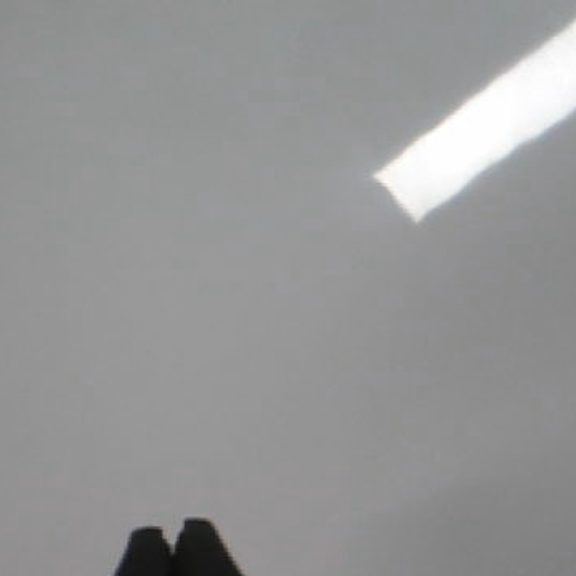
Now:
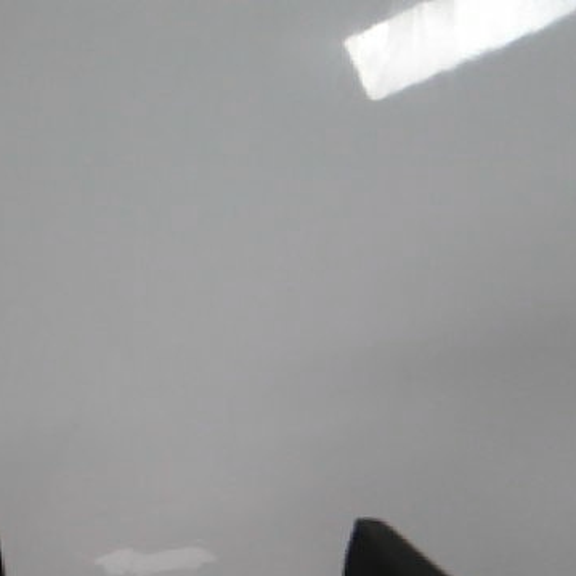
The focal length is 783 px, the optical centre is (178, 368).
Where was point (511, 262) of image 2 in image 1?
[452, 262]
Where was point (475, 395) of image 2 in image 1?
[448, 411]
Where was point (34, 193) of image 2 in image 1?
[3, 315]
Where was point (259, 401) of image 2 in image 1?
[233, 470]
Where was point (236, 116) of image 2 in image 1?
[169, 194]
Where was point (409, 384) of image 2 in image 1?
[379, 415]
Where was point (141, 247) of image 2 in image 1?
[102, 341]
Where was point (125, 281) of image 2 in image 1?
[92, 377]
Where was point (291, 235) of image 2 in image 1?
[236, 292]
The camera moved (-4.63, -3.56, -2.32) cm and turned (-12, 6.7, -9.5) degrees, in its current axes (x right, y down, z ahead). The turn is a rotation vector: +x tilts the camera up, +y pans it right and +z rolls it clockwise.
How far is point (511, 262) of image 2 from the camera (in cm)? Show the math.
In image 1: (452, 262)
Lens distortion: small
Corrected for the turn = (452, 262) rotated by (12, -6.7, 9.5) degrees = (390, 136)
Parallax in y = 136 − 262 = -126 px
Pixels from centre = 136 − 368 = -232 px
Depth = (focal length × move down − pixels from centre × move ahead) ÷ parallax = (783 × (-3.56) − (-232) × (-2.32)) ÷ (-126) = (-2787.48 − 538.24) ÷ (-126) = -3325.72 ÷ (-126) = 26.4 cm
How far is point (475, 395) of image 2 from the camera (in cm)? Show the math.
In image 1: (448, 411)
Lens distortion: small
Corrected for the turn = (448, 411) rotated by (12, -6.7, 9.5) degrees = (353, 283)
Parallax in x = 353 − 475 = -122 px
Pixels from centre = 353 − 178 = 175 px
Depth = (focal length × move right − pixels from centre × move ahead) ÷ parallax = (783 × (-4.63) − 175 × (-2.32)) ÷ (-122) = (-3625.29 − (-406)) ÷ (-122) = -3219.29 ÷ (-122) = 26.4 cm
